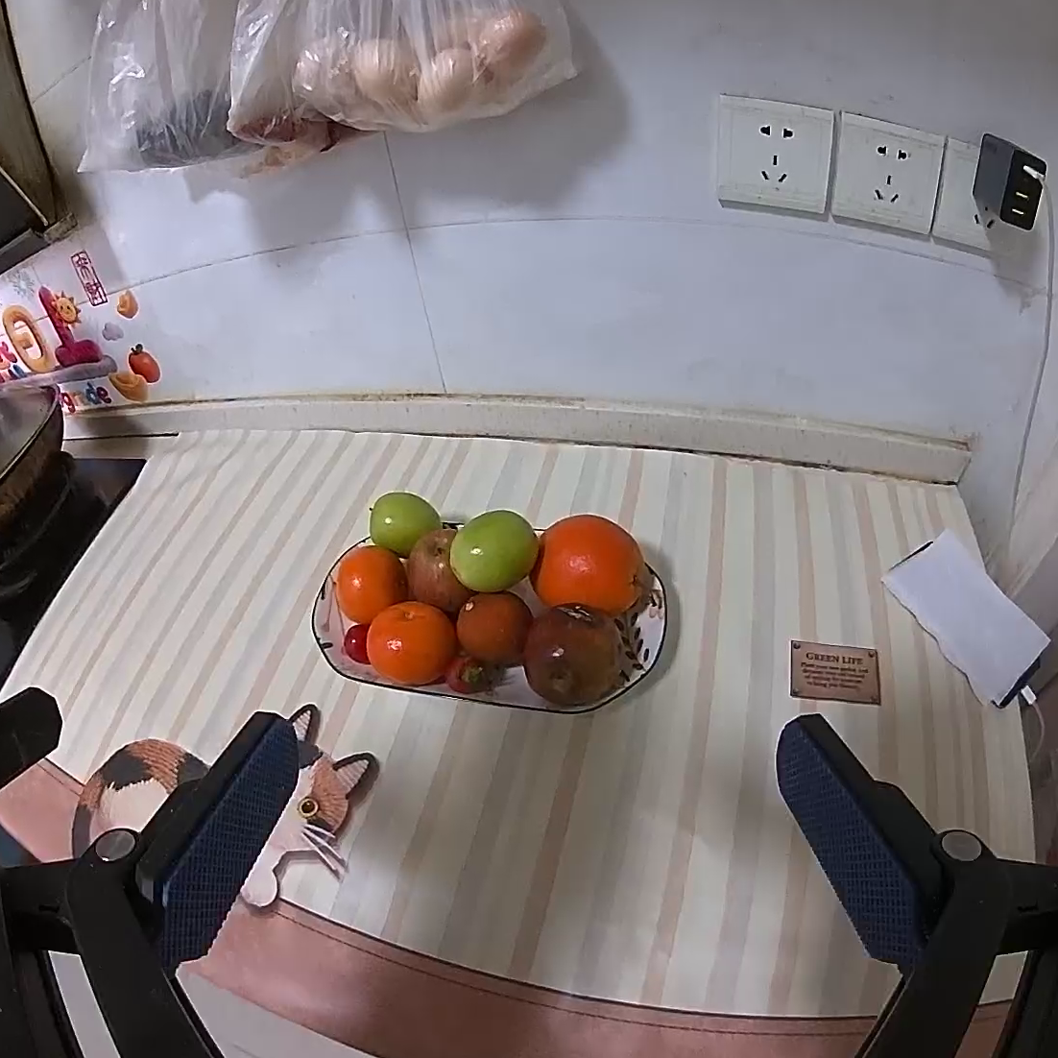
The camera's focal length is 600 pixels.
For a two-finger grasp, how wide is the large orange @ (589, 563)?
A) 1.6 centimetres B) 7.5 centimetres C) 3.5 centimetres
B
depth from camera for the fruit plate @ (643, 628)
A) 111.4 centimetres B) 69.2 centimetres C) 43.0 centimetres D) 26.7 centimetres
C
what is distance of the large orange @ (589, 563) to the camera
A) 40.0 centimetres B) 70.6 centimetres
A
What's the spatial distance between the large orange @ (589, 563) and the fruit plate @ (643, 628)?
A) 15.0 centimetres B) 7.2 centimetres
B
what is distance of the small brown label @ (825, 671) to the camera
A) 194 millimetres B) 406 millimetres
B
